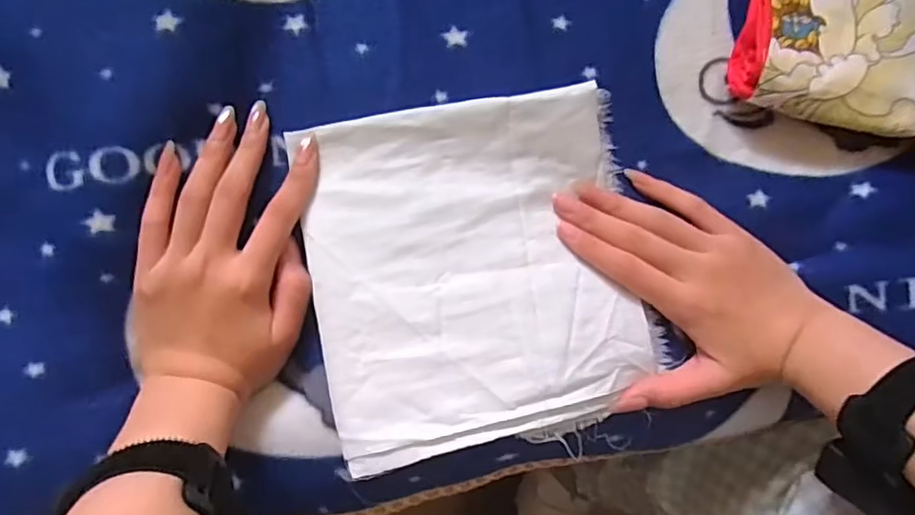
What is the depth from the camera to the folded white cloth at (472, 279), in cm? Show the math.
Edge pixels: (429, 105), (508, 435)
Physical size parallel to the image plane ~ 19.7 cm
Size in the image = sqrt((508 - 429)**2 + (435 - 105)**2) = 339 px
Focal length ~ 590 px
Distance = focal length * physical size / size in the image = 590 * 19.7 / 339 = 34.3 cm
